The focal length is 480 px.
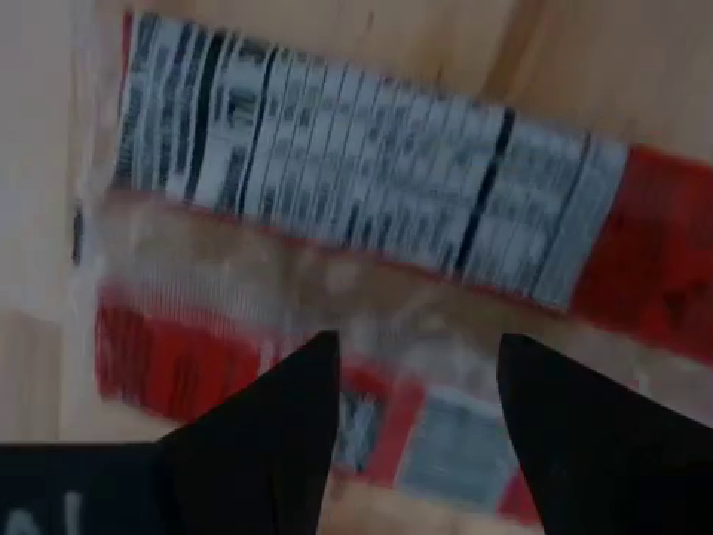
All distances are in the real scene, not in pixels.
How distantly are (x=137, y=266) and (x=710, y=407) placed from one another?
15.3 centimetres

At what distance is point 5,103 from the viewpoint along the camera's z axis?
0.402 feet

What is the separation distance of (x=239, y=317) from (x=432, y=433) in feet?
0.20

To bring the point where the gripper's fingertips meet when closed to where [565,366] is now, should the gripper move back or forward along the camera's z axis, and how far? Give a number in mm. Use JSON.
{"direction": "back", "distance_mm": 26}

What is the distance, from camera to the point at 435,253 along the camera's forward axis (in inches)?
4.38

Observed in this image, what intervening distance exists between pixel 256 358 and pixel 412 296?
45mm

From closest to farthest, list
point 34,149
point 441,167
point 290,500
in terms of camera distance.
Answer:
1. point 290,500
2. point 441,167
3. point 34,149

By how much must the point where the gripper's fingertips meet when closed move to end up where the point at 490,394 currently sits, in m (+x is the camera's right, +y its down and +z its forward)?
(0.019, 0.013, 0.014)

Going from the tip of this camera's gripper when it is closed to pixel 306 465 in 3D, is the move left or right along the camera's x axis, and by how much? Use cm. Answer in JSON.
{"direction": "left", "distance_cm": 2.3}

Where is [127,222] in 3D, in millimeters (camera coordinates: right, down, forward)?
(-56, -11, 120)

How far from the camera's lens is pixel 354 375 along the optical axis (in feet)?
0.41

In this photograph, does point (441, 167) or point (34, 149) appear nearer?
point (441, 167)

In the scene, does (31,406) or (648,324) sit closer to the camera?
(648,324)

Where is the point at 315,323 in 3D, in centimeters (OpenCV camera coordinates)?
(-1.0, 1.4, 12.2)

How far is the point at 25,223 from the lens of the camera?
0.14 meters

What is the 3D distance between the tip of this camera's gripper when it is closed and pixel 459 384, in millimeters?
21

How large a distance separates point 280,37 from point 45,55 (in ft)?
0.19

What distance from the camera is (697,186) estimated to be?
0.327ft

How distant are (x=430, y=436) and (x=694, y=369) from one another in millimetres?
69

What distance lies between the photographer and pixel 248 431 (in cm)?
6.3

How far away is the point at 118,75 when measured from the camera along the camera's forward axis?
11.3 centimetres

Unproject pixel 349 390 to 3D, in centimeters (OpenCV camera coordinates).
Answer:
(-0.2, 3.2, 12.6)

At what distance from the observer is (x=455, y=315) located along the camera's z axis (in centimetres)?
11.7

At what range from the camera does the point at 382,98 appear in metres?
0.10

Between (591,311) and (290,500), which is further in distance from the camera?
(591,311)

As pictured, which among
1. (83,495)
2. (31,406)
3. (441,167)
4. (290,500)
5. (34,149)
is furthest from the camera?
(31,406)
